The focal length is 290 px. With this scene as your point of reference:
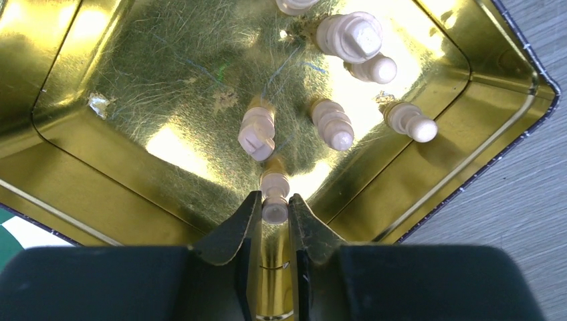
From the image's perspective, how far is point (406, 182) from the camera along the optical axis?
143 millimetres

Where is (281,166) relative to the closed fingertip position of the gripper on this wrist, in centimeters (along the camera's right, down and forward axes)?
(0.4, -1.6, 1.7)

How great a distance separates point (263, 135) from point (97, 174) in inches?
4.04

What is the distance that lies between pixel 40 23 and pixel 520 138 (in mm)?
188

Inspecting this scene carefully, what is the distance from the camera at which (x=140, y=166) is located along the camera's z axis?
16.2 cm

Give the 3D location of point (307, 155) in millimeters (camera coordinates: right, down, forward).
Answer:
(16, -5, 164)

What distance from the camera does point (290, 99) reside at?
0.150 metres

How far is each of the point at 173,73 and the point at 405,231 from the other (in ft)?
0.432

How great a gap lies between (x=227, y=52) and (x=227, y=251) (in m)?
0.101

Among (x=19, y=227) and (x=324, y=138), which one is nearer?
(x=324, y=138)

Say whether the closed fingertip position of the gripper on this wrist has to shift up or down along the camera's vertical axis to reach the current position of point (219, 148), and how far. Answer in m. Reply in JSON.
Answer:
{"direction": "up", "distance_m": 0.027}

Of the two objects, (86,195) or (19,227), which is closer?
(86,195)

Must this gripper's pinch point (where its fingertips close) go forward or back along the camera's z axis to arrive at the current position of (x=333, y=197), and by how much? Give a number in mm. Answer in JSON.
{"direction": "forward", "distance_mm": 25}

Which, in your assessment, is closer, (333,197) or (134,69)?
(134,69)

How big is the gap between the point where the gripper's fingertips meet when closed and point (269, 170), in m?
0.022

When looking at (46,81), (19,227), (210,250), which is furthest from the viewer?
(19,227)

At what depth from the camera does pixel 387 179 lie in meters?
0.156

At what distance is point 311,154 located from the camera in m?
0.163

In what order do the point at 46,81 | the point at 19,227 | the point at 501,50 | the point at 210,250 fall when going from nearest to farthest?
the point at 210,250
the point at 501,50
the point at 46,81
the point at 19,227

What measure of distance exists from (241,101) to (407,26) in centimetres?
8.9

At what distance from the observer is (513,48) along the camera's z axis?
10.1 cm

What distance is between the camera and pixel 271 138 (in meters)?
0.129

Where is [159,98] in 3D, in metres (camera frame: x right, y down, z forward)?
(-0.062, -0.034, 0.148)

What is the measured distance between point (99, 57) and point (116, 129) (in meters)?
0.037

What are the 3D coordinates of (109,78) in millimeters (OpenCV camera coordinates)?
(-85, -43, 143)

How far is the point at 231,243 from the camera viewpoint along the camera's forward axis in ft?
0.268

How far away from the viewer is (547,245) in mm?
197
